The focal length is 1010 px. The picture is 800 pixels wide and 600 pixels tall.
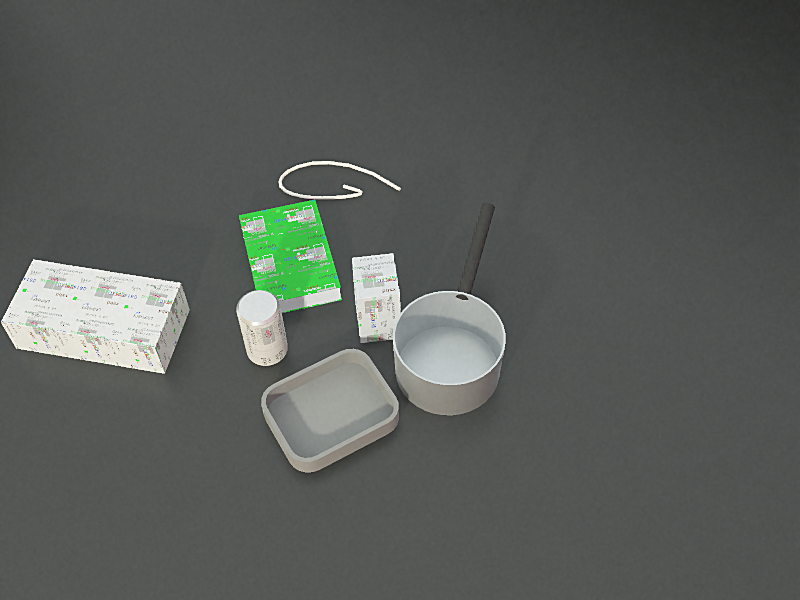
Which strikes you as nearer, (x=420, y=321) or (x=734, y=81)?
(x=420, y=321)

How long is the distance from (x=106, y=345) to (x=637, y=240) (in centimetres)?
90.0

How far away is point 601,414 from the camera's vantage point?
1555 mm

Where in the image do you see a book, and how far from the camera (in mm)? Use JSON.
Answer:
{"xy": [291, 255], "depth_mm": 1696}

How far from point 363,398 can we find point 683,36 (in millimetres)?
1052

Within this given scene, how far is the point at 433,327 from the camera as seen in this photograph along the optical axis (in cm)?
164.5

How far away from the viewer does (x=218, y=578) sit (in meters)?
1.412

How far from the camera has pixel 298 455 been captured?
4.977 ft

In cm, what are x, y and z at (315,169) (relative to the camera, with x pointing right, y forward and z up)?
(-15.5, 185.6, 23.9)

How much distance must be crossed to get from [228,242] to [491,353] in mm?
501

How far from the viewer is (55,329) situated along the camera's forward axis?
156.5 cm

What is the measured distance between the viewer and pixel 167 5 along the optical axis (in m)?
2.131

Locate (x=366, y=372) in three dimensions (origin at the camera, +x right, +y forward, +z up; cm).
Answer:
(-5.3, 160.0, -11.4)

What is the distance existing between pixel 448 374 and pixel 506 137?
0.533 metres

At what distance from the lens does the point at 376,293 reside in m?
1.540

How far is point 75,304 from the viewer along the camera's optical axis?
1.592m

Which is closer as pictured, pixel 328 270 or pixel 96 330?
pixel 96 330

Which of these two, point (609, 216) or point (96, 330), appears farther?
point (609, 216)
